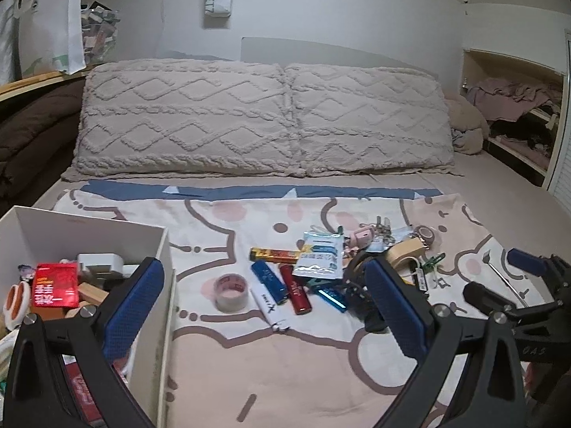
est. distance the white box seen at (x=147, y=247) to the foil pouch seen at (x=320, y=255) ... 23cm
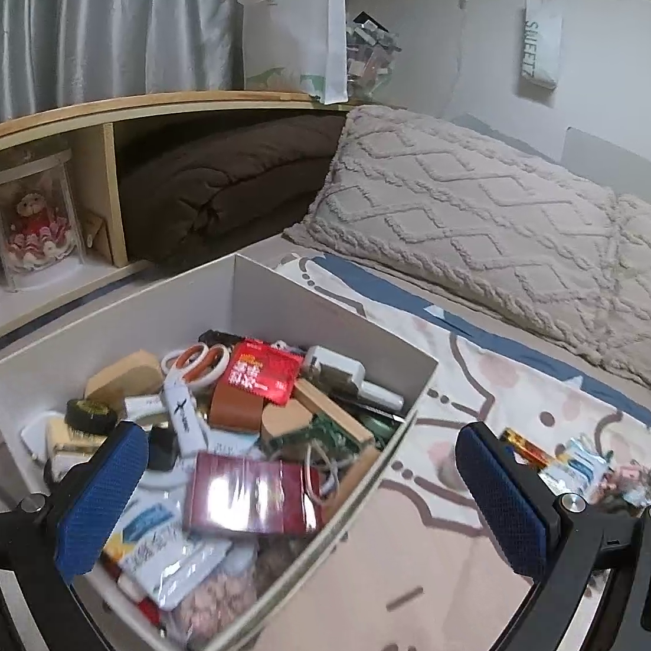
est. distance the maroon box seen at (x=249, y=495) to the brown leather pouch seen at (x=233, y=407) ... 10cm
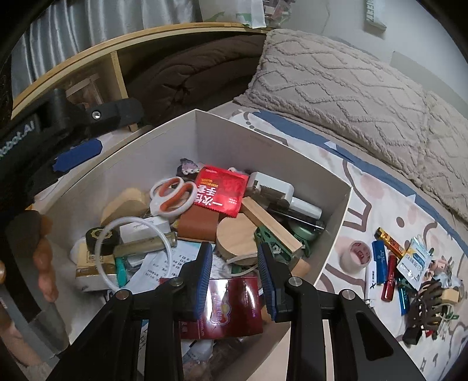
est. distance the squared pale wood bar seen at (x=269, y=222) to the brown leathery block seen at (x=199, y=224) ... 8cm
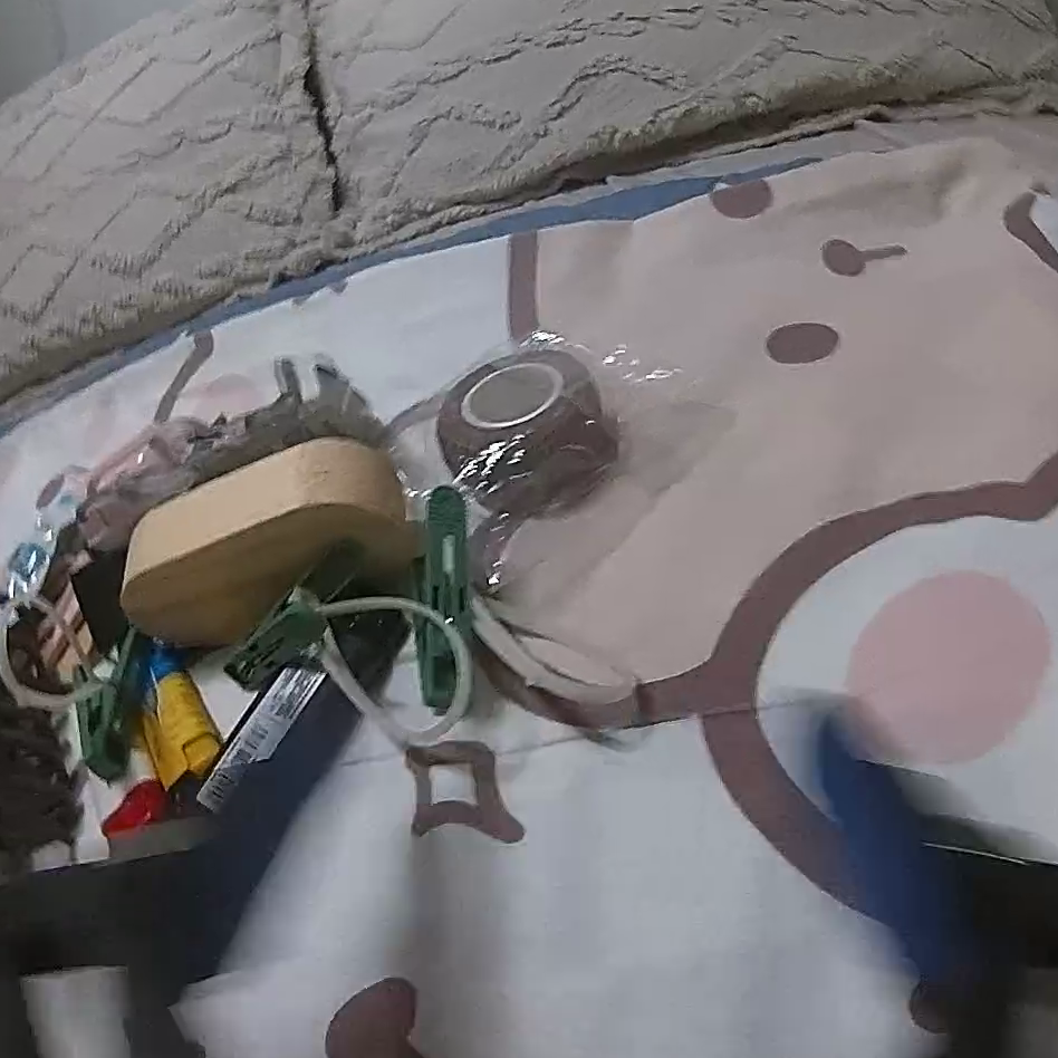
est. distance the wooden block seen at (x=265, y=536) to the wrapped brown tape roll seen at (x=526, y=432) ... 7cm
